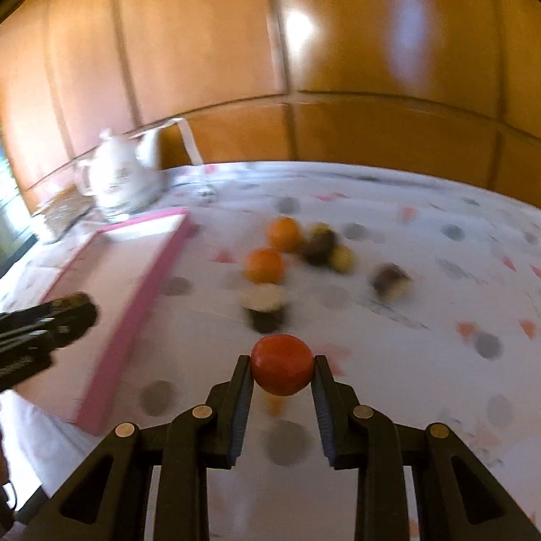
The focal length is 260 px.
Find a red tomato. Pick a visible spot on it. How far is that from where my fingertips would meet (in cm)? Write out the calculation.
Where the fingertips would meet: pixel (283, 364), depth ≈ 12.9 cm
Red tomato: pixel (281, 361), depth ≈ 10.8 cm
Ahead = object depth − fingertip depth = 10.8 − 12.9 = -2.1 cm
Right of the fingertips ≈ -0.1 cm
Down from the fingertips ≈ -0.7 cm
Distance = √(ahead² + right² + down²) = √((-2.1)² + (-0.1)² + (-0.7)²) = 2.2 cm
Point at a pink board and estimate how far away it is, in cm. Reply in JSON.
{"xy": [122, 266], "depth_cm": 30.2}
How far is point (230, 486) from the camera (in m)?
0.124
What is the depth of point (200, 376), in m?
0.184
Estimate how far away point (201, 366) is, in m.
0.190
